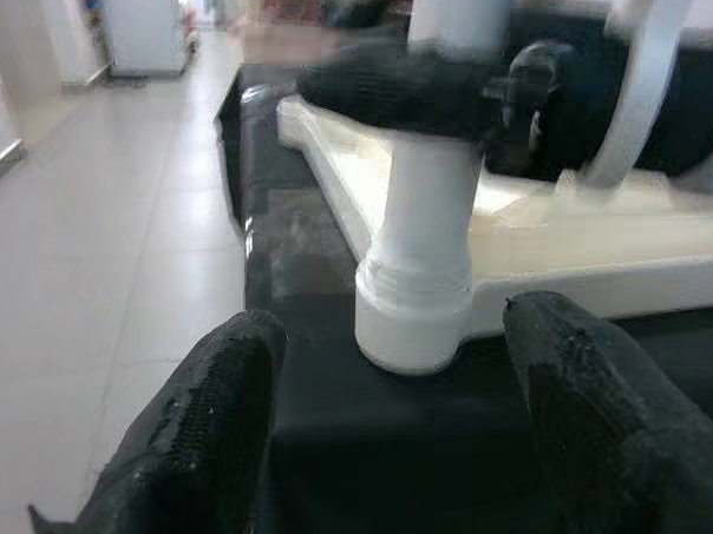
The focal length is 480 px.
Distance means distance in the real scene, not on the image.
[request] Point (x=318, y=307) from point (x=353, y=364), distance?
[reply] 0.049 m
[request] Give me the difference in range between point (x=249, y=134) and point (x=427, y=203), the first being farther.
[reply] 0.341 m
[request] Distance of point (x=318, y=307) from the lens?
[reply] 0.258 m
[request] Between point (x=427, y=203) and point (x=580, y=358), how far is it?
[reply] 0.115 m
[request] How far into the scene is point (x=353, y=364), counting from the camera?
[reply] 0.219 m
